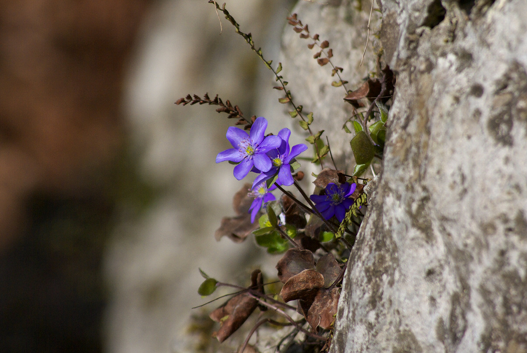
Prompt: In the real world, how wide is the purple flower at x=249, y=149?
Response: My estimate is 2.5 cm.

